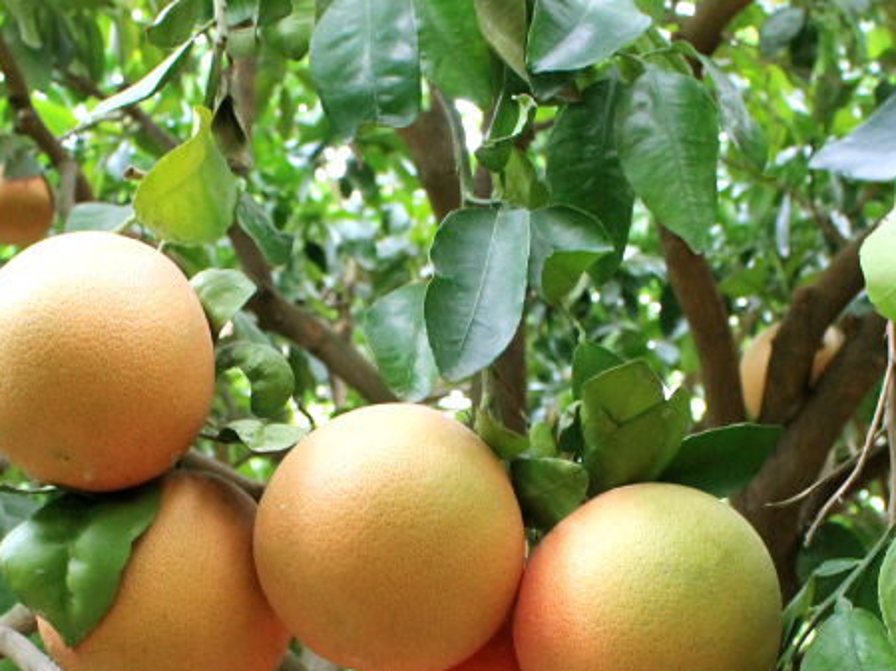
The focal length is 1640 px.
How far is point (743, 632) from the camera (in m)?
0.69
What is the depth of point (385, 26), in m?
0.73
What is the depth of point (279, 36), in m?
0.82
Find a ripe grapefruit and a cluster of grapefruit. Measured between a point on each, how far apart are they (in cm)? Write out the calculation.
Ripe grapefruit: pixel (391, 542), depth ≈ 70.0 cm
Cluster of grapefruit: pixel (367, 556), depth ≈ 69.9 cm
Offset across the image ≈ 1.2 cm
Depth offset = 70.0 - 69.9 = 0.1 cm
Straight-line distance = sqrt(offset across the image^2 + depth offset^2) = sqrt(1.2^2 + 0.1^2) = 1.2 cm
